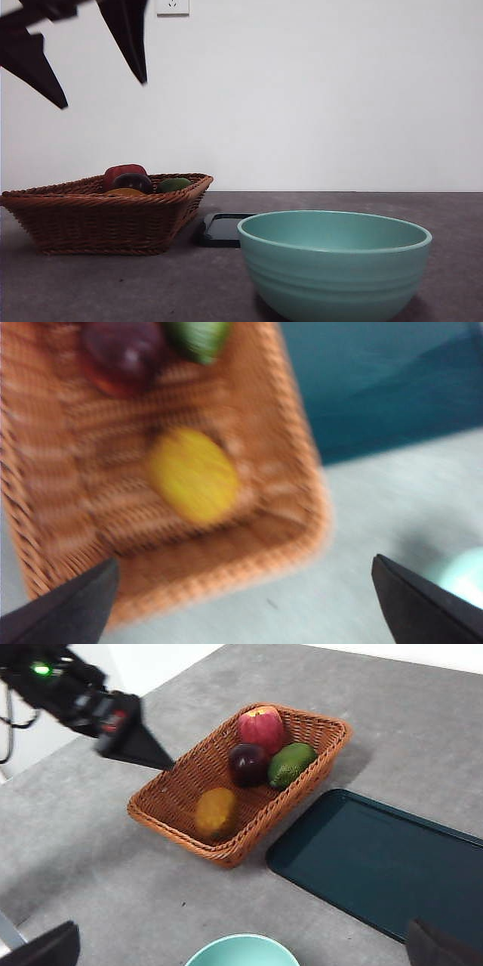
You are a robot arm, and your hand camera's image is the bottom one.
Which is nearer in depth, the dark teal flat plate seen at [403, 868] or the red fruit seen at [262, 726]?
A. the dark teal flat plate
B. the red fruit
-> A.
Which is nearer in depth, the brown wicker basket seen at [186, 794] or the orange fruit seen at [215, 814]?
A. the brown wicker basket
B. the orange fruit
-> B.
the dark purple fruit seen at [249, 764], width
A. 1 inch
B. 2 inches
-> B.
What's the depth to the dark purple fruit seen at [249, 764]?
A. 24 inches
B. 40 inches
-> A.
